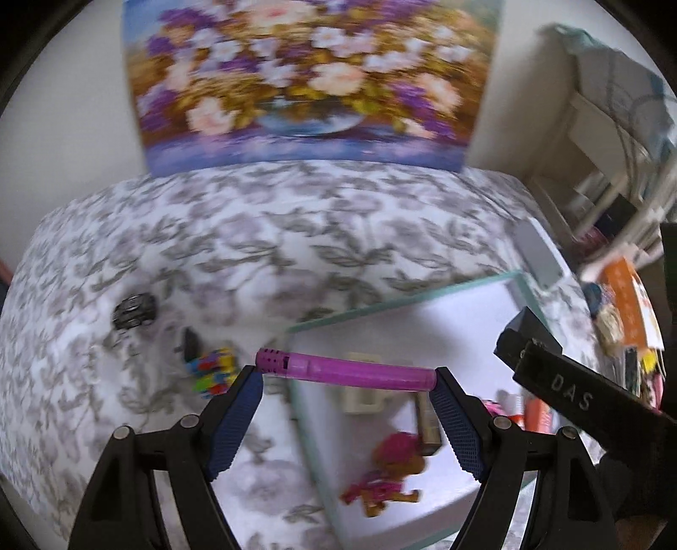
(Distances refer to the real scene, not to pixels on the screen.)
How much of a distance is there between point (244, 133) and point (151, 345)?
1.099 ft

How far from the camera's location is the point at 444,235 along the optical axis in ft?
1.074

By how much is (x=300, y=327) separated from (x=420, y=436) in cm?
13.4

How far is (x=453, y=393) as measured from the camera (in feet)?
0.278

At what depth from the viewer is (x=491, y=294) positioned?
287 millimetres

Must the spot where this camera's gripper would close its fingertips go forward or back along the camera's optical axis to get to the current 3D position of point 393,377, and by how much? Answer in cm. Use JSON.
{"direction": "back", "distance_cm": 2.7}

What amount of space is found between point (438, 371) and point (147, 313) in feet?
0.929

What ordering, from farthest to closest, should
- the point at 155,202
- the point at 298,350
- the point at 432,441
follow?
the point at 155,202 → the point at 298,350 → the point at 432,441

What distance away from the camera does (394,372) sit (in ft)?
0.343

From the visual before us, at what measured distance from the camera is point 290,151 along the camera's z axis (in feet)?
1.208

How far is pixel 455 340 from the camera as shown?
0.255 meters

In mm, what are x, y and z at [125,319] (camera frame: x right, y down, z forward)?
(-245, 24, 216)

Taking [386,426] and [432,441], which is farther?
[386,426]

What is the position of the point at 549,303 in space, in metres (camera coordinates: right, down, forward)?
(0.304, 0.008, 0.295)

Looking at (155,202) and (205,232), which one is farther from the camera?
(155,202)

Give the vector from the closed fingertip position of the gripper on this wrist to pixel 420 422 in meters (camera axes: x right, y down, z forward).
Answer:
(0.060, 0.061, 0.047)

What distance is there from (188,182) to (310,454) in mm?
428

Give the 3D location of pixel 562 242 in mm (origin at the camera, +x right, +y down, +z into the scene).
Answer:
(471, -119, 402)

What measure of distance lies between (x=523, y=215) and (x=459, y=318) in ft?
0.962

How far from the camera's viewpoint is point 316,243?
11.82 inches

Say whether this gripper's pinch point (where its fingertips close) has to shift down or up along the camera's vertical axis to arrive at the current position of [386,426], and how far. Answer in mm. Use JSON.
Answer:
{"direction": "down", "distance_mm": 81}

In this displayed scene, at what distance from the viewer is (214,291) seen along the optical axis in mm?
261

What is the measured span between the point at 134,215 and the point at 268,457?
0.413m

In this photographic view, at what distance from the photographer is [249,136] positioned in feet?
1.108

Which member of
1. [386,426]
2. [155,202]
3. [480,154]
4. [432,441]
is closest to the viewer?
[432,441]

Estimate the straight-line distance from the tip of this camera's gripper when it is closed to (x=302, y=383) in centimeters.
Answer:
10.9

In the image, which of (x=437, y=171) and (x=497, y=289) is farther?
(x=437, y=171)
